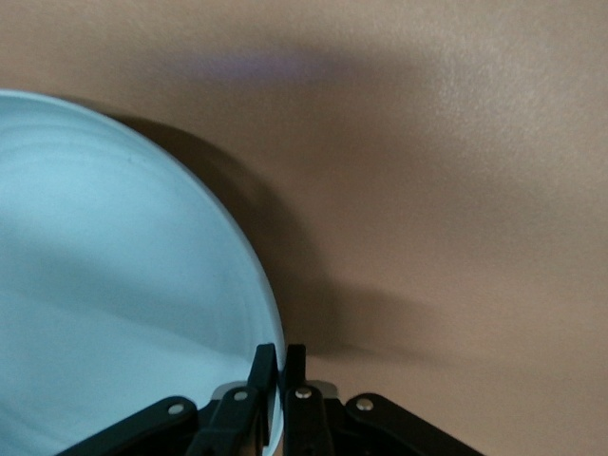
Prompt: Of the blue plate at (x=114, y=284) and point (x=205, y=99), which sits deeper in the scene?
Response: The more distant is the blue plate at (x=114, y=284).

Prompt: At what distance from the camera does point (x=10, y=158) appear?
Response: Somewhere near 5.8 in.

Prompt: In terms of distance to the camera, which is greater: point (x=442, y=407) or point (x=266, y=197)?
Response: Point (x=442, y=407) is deeper.

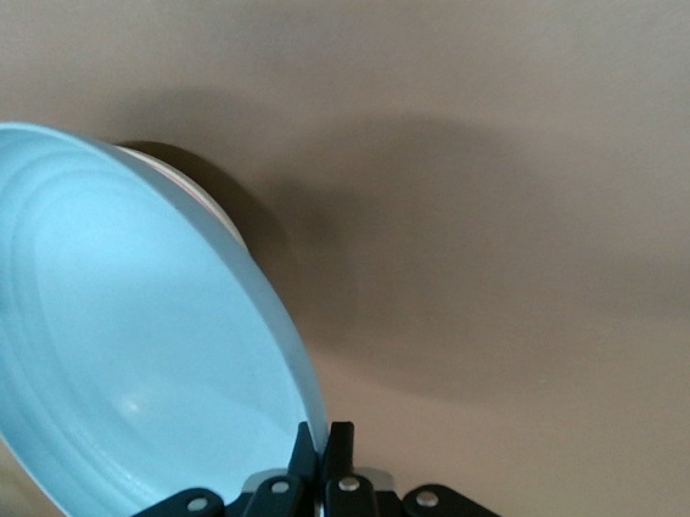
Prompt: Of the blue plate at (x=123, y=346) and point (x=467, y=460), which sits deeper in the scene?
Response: The more distant is point (x=467, y=460).

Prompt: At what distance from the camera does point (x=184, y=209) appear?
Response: Somewhere near 5.4 in.

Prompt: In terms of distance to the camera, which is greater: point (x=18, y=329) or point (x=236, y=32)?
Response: Point (x=236, y=32) is deeper.

